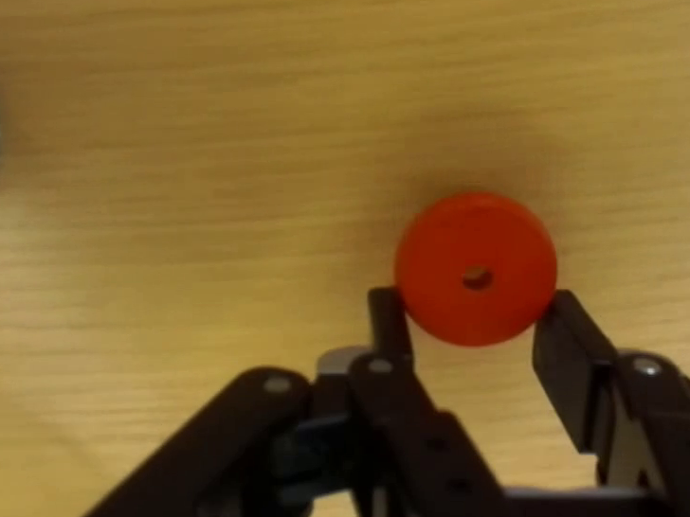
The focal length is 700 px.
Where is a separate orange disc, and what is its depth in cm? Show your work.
Pixel: (477, 265)
Endpoints: (395, 268), (556, 268)
Size in pixels = 556 − 395 = 161 px
True size ≈ 3.6 cm
Depth = focal length × true size ÷ size in pixels = 700 × 3.6 ÷ 161 = 15.7 cm
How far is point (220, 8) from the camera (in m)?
0.15
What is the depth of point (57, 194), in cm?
17.1
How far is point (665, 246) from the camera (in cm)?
17.6
